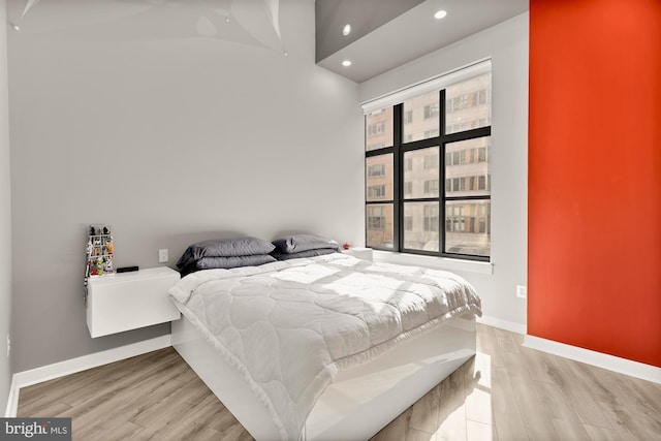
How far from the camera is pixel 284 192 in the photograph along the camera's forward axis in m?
3.52

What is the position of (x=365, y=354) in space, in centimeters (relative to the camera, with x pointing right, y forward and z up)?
(15, 143, -60)

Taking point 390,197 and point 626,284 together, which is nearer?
point 626,284

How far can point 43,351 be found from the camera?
85.8 inches

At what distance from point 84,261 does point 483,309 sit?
11.4ft

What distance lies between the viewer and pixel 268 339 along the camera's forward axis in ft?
4.65

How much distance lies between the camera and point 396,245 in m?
4.15

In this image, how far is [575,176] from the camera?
95.0 inches

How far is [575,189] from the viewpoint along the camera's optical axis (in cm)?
241

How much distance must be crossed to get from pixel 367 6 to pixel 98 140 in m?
2.69

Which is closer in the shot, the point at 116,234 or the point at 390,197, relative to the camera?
the point at 116,234

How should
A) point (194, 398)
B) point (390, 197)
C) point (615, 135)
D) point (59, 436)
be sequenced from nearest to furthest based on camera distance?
point (59, 436)
point (194, 398)
point (615, 135)
point (390, 197)

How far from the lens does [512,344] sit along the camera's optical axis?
8.71ft

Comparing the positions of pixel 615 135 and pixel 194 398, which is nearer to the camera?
pixel 194 398

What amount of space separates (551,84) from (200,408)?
333 centimetres

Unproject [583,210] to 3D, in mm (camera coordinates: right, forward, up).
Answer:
(1870, 2379, 76)

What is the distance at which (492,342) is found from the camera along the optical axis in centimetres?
269

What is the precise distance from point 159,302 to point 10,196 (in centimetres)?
113

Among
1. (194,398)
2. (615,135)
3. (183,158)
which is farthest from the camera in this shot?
(183,158)

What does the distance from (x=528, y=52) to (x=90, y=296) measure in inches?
154

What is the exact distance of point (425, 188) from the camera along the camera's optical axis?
3863 millimetres

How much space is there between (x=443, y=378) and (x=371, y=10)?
3.26m

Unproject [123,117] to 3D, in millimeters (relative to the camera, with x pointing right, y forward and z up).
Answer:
(-1602, 2486, 799)
